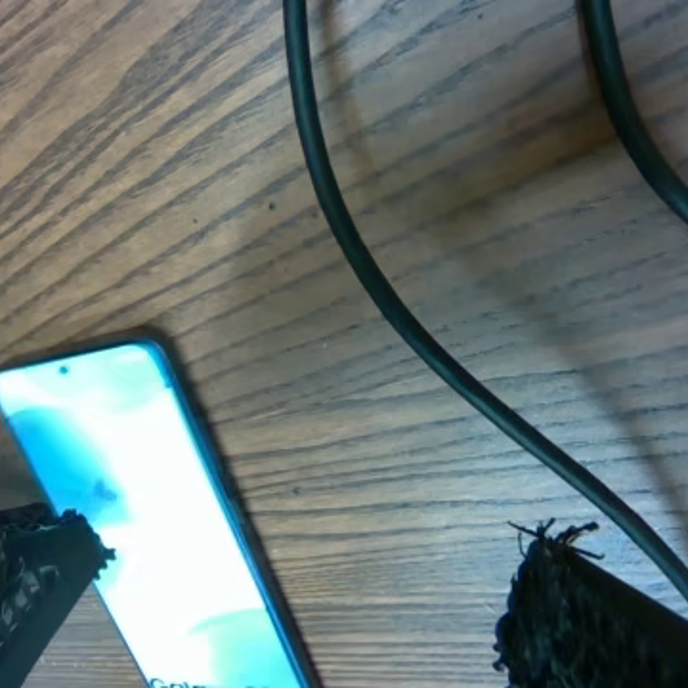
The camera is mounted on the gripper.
### Left/right offset of the phone with respect to the end effector (cm)?
5 cm to the left.

### How far forward of the tool tip is the phone, along the tool axis (cm)?
10 cm.

